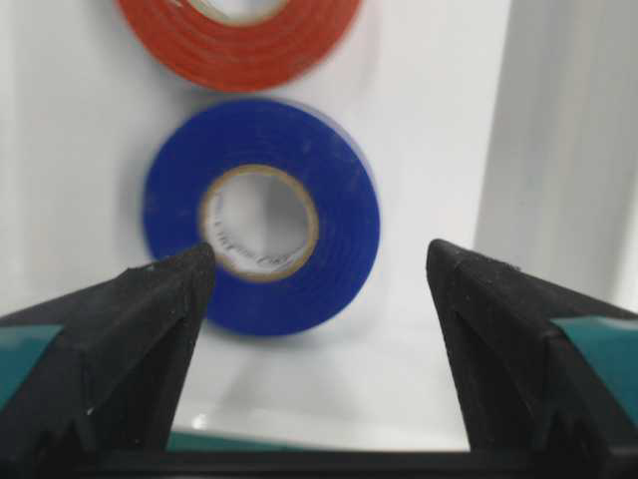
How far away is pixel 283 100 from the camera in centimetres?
20.2

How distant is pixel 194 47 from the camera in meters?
0.179

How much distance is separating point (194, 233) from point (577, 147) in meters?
0.117

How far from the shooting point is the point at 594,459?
0.269 feet

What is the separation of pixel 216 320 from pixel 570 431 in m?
0.129

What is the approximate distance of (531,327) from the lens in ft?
0.341

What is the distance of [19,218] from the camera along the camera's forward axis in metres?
0.218

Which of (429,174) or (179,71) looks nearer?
(179,71)

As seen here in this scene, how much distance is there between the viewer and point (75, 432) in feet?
0.293

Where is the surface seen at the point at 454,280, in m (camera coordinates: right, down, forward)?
(0.032, 0.010, 0.143)

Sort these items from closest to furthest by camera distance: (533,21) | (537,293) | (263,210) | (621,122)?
(537,293), (621,122), (533,21), (263,210)

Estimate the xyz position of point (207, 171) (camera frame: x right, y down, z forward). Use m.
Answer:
(-0.030, -0.019, 0.189)

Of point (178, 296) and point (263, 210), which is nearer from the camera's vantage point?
point (178, 296)

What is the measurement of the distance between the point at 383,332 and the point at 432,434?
0.136ft

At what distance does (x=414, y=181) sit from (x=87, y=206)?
0.364ft

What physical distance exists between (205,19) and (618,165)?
0.119 m

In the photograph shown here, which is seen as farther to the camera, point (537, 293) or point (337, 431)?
point (337, 431)

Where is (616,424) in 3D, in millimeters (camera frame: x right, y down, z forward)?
(40, 25, 82)

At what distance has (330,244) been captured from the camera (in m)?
0.191

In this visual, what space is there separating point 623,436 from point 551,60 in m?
0.141

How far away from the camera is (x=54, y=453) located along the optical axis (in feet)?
0.281

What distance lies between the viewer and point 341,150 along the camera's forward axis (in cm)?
18.4

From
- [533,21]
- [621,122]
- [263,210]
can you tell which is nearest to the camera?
[621,122]
